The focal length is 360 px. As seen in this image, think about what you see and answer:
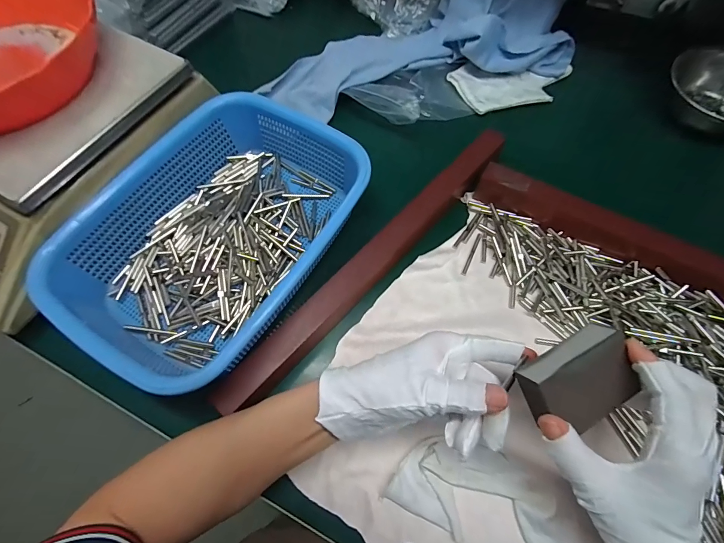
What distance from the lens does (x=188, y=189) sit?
40.3cm

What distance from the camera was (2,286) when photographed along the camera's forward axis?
1.010ft

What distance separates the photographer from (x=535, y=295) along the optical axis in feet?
1.169

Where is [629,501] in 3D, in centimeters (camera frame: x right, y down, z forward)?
(15.4, 13.2, 20.5)

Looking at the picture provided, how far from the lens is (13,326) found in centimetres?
32.2

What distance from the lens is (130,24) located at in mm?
449

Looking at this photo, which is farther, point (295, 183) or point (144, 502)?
point (295, 183)

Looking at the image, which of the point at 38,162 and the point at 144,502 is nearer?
the point at 144,502

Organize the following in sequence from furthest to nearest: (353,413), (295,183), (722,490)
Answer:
(295,183)
(722,490)
(353,413)

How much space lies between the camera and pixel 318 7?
621 millimetres

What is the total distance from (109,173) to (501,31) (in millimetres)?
481

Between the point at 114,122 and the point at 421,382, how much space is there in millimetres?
348

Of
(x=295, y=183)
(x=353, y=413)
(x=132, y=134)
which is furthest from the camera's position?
(x=295, y=183)

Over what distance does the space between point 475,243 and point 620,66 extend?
0.441m

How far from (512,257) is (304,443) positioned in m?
0.266

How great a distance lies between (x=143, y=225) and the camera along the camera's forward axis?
1.238ft

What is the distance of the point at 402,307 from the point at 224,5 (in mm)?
543

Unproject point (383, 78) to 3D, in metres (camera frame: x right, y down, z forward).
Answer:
(0.028, -0.252, 0.464)

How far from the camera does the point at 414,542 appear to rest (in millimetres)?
274

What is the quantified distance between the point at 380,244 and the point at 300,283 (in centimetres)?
9.0

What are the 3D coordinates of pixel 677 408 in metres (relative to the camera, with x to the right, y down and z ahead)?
(0.180, 0.078, 0.203)

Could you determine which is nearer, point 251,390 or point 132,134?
point 251,390

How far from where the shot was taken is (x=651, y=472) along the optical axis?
8.00 inches
